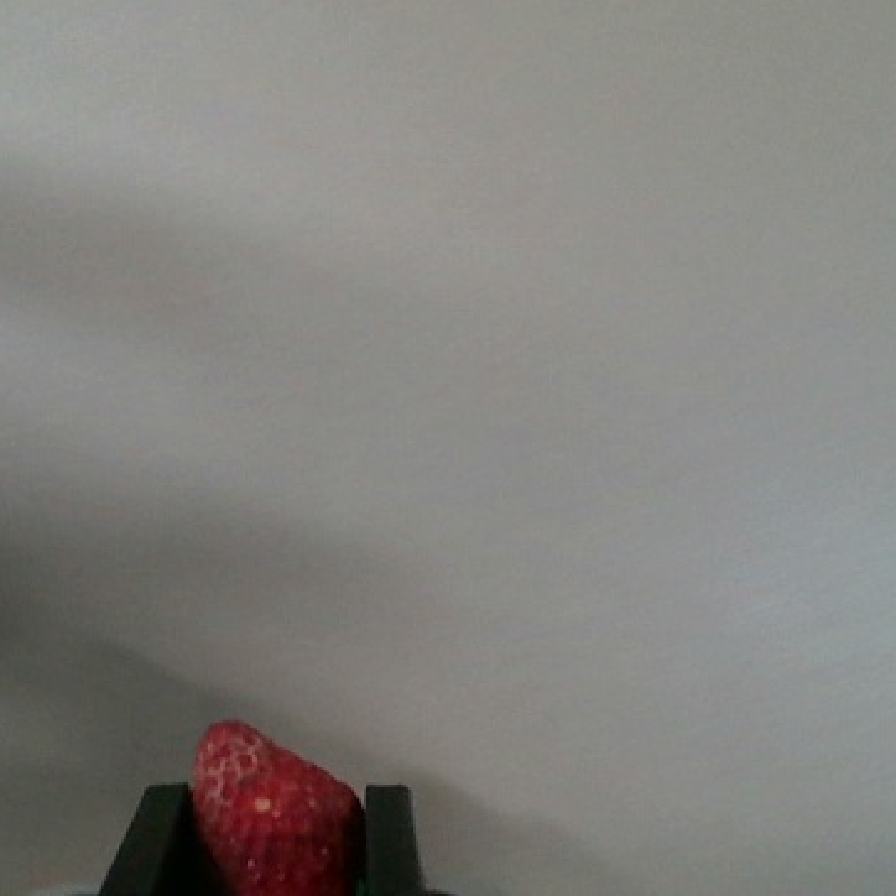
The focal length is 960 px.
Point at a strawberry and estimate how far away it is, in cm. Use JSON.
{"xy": [280, 832], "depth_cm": 14.2}
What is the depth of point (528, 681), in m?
0.210
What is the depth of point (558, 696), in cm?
20.9
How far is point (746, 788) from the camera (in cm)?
20.1
